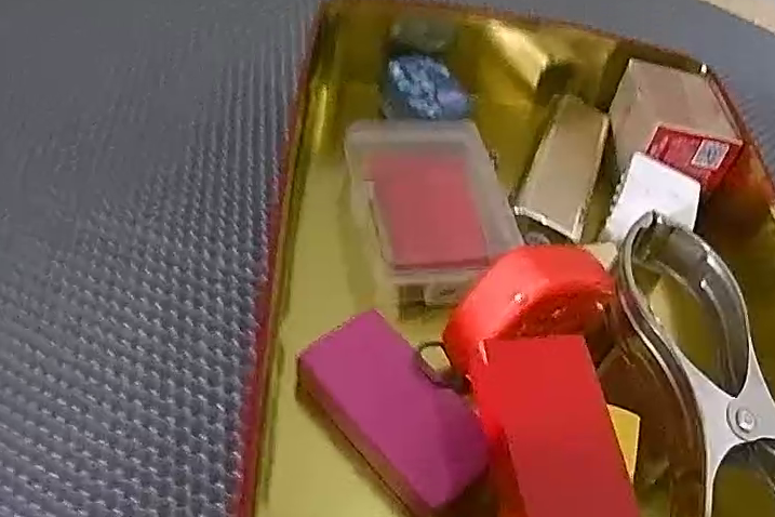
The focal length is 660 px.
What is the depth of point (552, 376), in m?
0.167
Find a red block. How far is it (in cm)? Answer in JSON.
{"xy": [565, 496], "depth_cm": 15.1}
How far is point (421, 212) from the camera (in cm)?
22.3
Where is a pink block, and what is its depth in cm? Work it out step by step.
Location: (421, 438)
Opposite edges: (332, 331), (465, 489)
Span in the image = sqrt((465 - 332)**2 + (489 - 331)**2) = 207 px
Physical span ~ 6.0 cm
Depth = focal length * physical span / span in the image = 660 * 6.0 / 207 = 19.1 cm
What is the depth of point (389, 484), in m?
0.189
